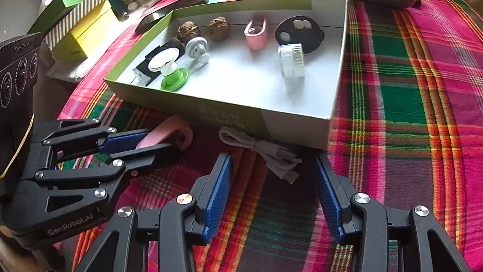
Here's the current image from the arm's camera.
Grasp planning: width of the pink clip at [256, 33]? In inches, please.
0.9 inches

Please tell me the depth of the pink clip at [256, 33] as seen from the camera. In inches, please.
8.4 inches

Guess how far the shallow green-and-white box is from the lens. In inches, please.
7.0 inches

